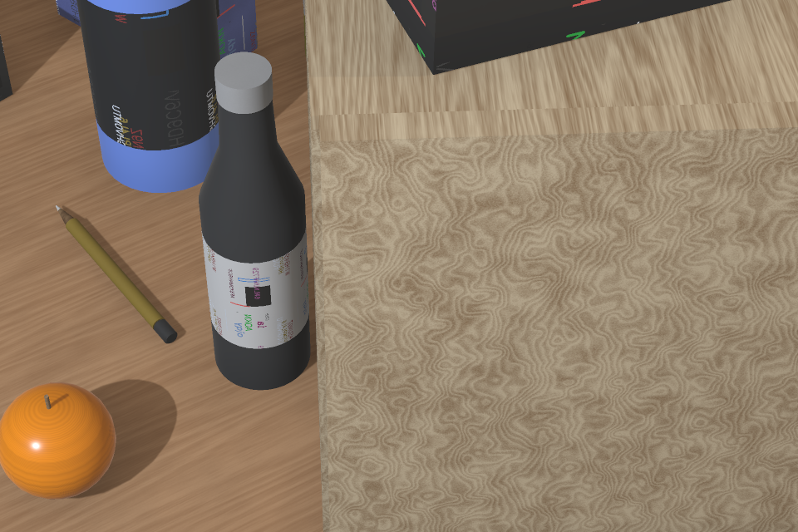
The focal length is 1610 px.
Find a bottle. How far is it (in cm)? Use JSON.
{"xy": [254, 235], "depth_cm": 88.7}
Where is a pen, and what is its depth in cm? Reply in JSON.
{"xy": [119, 278], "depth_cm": 103.6}
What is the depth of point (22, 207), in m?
1.091
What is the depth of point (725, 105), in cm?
68.4
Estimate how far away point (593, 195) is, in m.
0.698
